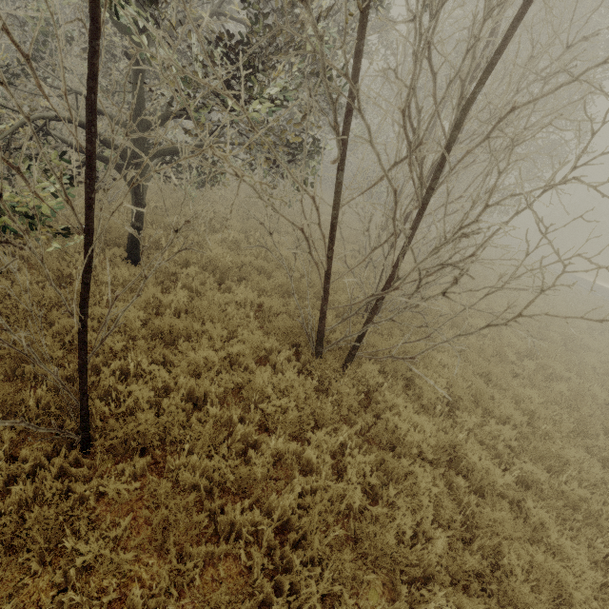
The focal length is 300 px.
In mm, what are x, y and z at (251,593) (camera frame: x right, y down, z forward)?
(-537, 2938, 3098)

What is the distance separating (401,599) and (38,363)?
4.61 m

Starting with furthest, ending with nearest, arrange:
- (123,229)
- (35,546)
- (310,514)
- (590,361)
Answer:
(590,361) → (123,229) → (310,514) → (35,546)

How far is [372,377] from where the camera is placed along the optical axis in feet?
19.8

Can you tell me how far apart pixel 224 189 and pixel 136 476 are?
13.4 metres

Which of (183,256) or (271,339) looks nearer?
(271,339)

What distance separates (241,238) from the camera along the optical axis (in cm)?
1049

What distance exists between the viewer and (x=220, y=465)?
371cm

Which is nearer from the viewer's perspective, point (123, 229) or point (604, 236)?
point (123, 229)

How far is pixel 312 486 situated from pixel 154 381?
2943 millimetres

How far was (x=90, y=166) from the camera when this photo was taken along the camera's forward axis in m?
2.31

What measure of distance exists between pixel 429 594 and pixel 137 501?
10.9 feet

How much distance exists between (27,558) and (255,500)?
7.29ft

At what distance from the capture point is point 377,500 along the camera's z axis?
4.31m

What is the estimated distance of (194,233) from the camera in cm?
991

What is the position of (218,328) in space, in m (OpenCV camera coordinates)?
(-1.55, 0.44, 5.48)

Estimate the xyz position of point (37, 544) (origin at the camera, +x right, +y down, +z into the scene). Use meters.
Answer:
(-2.41, 2.17, 2.75)

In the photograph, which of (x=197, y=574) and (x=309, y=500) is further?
(x=309, y=500)

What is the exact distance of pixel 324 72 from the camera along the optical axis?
10.8 feet

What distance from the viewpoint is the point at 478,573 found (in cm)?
385

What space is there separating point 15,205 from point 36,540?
12.2 ft

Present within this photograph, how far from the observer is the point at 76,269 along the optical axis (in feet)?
20.7

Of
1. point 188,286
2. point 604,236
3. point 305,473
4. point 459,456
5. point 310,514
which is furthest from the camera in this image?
point 604,236
